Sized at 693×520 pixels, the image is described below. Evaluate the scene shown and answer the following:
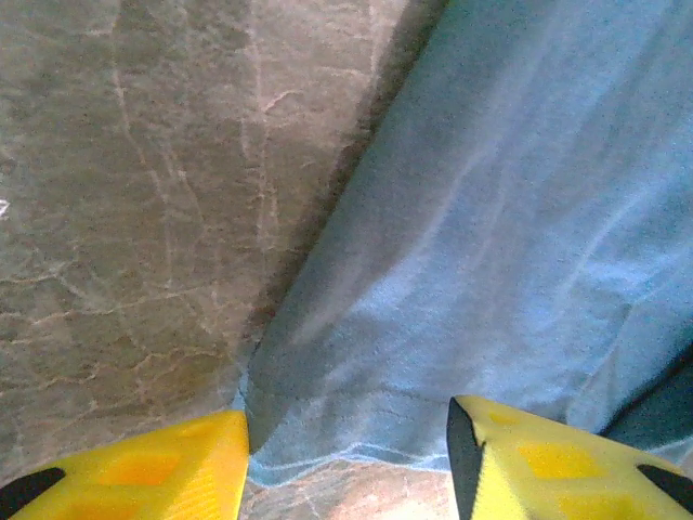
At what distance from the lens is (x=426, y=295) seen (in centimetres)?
10.9

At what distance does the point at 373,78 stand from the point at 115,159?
48 mm

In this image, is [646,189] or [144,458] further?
[646,189]

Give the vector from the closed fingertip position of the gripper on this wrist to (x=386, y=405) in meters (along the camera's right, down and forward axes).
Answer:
(0.012, 0.008, 0.031)

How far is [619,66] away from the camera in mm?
98

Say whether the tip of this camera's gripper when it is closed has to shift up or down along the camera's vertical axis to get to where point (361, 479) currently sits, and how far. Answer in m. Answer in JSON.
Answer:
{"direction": "down", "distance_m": 0.037}

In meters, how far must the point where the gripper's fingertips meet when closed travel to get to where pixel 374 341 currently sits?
0.023

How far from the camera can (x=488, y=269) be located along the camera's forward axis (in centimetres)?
11.4

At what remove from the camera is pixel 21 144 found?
0.065 meters

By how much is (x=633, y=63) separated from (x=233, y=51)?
3.61 inches

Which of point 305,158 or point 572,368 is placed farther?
point 572,368

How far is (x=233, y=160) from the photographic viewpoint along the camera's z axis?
0.078 meters

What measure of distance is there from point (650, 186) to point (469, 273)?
6.1cm

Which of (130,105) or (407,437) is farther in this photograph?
(407,437)

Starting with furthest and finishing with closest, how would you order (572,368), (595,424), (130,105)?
(595,424)
(572,368)
(130,105)

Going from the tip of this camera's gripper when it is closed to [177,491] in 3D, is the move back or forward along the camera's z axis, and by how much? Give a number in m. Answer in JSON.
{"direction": "back", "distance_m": 0.034}

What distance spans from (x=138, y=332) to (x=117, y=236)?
21mm

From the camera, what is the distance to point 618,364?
160 mm

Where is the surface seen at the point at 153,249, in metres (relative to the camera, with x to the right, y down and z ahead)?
(-0.035, -0.002, 0.080)

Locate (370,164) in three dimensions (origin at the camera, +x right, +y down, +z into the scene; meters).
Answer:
(0.006, -0.019, 0.086)

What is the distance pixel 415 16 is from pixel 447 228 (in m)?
0.046

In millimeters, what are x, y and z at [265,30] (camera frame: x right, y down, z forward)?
(-12, -38, 70)

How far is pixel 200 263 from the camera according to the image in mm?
85

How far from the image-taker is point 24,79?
62mm

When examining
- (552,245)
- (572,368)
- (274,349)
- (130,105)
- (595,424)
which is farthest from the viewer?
(595,424)

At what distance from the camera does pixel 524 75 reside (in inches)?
3.45

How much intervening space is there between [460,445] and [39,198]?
0.289ft
